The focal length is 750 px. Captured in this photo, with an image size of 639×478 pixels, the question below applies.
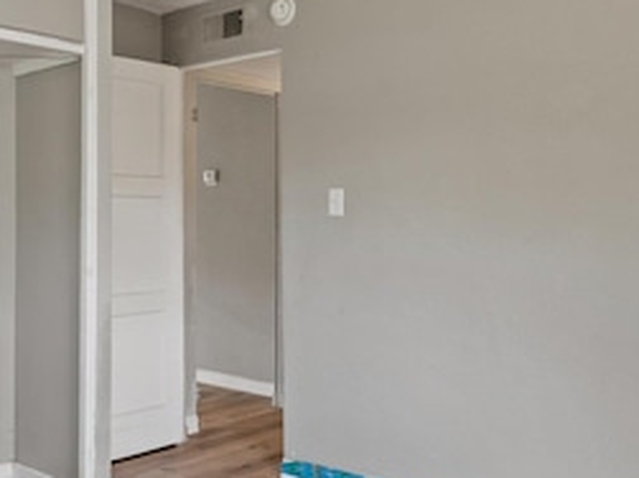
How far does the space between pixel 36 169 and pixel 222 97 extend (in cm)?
262

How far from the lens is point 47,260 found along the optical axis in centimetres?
349

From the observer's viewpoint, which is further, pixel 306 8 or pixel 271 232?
pixel 271 232

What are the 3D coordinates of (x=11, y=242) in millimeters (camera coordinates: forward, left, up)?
(3638, 1568, -19)

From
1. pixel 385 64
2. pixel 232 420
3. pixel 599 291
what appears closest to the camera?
pixel 599 291

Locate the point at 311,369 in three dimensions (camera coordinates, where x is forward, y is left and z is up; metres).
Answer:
(3.79, 0.06, -0.66)

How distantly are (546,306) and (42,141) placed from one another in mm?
2390

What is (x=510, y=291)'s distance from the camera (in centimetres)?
320

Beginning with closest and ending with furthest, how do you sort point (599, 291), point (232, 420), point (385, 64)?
point (599, 291)
point (385, 64)
point (232, 420)

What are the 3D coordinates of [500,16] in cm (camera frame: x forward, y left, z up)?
(321, -74, 93)

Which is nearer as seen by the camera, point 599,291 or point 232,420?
point 599,291

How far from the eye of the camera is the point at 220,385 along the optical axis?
596cm

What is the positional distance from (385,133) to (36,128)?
168cm

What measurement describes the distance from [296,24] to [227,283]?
266 centimetres

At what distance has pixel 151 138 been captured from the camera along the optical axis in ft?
13.5

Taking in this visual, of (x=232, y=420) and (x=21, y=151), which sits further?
(x=232, y=420)

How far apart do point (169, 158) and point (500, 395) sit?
219 centimetres

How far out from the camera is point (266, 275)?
18.9ft

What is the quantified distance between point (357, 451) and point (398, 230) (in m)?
1.08

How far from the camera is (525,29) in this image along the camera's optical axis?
10.3ft

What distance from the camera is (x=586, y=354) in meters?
3.02

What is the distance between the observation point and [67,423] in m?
3.38

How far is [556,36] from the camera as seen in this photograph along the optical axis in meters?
3.08
